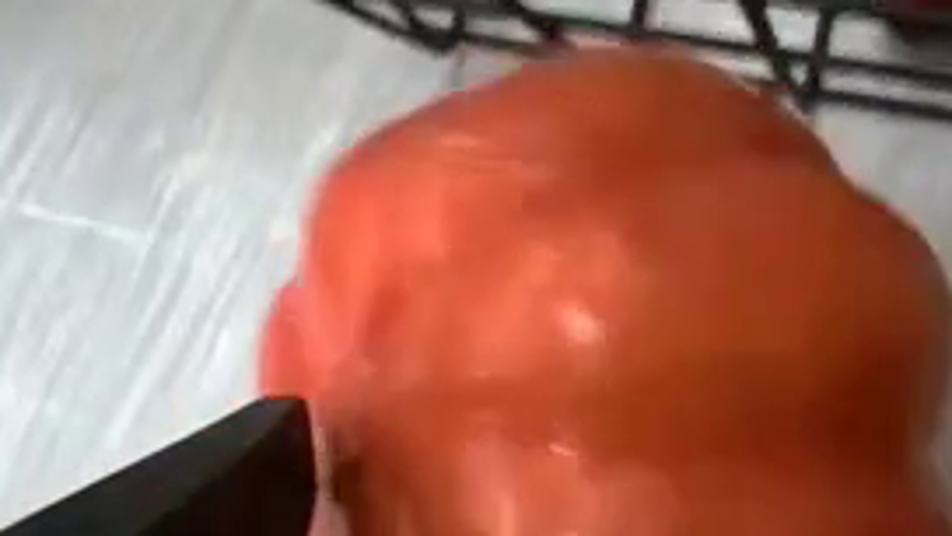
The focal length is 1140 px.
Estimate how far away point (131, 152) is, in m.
0.193
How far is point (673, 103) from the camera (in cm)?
10.3
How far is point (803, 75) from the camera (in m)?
0.171
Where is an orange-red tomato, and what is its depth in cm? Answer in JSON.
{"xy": [631, 439], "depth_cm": 8.6}
